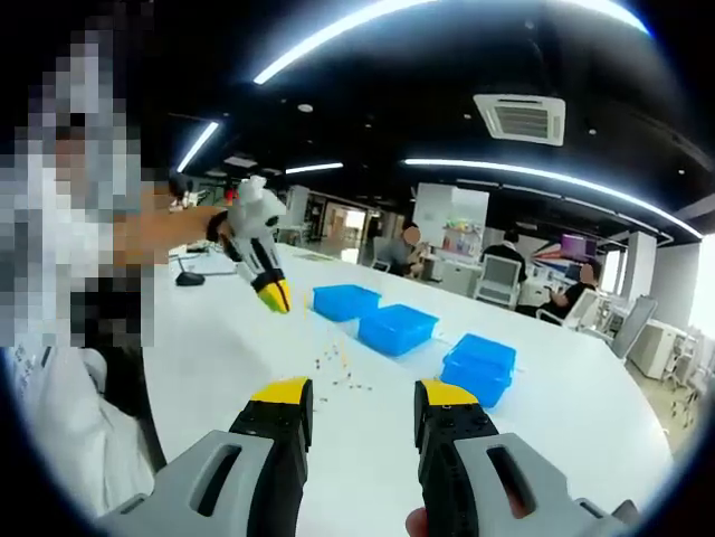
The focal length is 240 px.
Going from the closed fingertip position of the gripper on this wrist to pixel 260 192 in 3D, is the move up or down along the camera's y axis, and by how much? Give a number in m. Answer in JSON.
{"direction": "up", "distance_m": 0.168}

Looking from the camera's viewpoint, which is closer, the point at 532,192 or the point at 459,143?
the point at 459,143

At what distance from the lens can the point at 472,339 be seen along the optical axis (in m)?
0.415

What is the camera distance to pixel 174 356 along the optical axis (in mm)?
260

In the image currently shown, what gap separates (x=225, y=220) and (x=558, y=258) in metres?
5.221

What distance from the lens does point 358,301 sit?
57.3 cm

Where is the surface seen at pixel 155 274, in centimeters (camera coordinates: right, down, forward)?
(-65.4, 0.2, 54.9)

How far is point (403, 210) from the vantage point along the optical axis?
4.285m

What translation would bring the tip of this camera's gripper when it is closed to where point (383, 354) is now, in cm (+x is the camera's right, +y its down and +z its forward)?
(3.2, 9.3, 29.3)

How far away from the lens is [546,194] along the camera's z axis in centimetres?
314.7

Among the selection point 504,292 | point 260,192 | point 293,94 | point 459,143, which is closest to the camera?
point 260,192

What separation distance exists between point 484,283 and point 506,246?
1.512 feet

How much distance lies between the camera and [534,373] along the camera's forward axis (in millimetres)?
366

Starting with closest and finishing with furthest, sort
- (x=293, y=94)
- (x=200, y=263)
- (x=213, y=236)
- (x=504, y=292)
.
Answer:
(x=213, y=236), (x=200, y=263), (x=504, y=292), (x=293, y=94)

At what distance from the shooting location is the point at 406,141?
3.135 metres

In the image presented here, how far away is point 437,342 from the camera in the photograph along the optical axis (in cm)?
49.0

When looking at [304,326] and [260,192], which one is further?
[304,326]

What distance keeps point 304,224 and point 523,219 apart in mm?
4428

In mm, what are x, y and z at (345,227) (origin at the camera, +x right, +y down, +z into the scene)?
(-271, -877, 4432)

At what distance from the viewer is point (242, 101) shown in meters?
2.362

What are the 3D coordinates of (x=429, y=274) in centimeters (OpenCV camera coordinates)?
(95.0, 0.9, 315.4)

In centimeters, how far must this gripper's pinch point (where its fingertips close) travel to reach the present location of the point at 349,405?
17.8

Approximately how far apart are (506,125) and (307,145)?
130.24 inches

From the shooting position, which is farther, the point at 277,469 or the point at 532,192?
the point at 532,192

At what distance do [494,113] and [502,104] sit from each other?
0.623 feet

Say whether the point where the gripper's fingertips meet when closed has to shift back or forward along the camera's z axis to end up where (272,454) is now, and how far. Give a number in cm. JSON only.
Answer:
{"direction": "back", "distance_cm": 7.5}

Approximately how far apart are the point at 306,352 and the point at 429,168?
14.380 ft
